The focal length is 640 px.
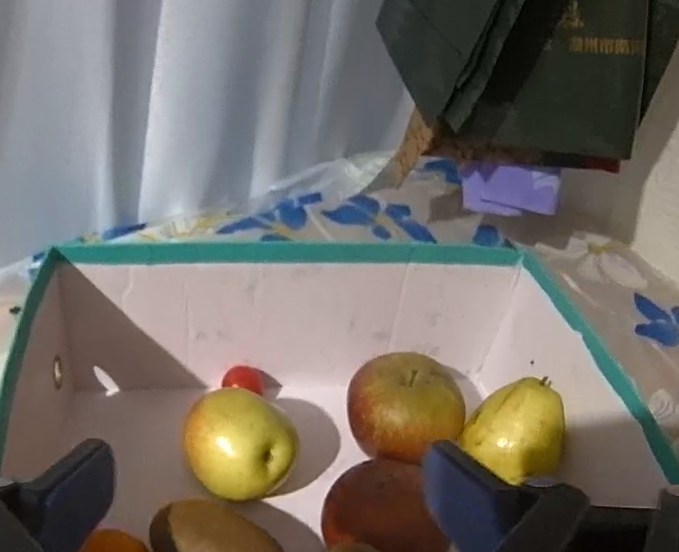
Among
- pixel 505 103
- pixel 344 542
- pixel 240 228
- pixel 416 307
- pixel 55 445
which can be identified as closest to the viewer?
pixel 344 542

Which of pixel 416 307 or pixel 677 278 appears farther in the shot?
pixel 677 278

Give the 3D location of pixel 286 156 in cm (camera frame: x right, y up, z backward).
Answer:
(-5.2, 11.9, -63.3)

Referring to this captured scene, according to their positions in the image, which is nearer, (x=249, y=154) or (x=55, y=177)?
(x=55, y=177)

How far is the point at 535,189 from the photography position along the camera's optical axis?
1.714 ft

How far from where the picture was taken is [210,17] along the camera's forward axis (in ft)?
1.61

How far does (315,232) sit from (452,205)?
0.568ft

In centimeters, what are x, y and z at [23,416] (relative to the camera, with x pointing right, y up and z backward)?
(-13.9, -6.3, -25.7)

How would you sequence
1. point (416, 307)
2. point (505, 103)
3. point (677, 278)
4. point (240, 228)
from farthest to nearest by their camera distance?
1. point (677, 278)
2. point (240, 228)
3. point (505, 103)
4. point (416, 307)

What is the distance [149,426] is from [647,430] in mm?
280

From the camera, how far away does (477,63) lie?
0.42 m

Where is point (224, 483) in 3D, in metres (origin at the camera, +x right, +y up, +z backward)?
(-0.056, -0.104, -0.307)

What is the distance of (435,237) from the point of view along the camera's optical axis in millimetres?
622

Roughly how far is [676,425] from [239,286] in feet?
1.13

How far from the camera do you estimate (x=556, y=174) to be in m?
0.51

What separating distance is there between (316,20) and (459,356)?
0.33 meters

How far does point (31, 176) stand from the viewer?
18.43 inches

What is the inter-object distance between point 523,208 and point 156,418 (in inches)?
13.60

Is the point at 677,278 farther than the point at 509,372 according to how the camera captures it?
Yes

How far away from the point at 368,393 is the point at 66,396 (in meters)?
0.18

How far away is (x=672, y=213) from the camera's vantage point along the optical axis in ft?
2.01

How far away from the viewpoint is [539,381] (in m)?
0.35

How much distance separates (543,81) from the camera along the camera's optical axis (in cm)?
44.2
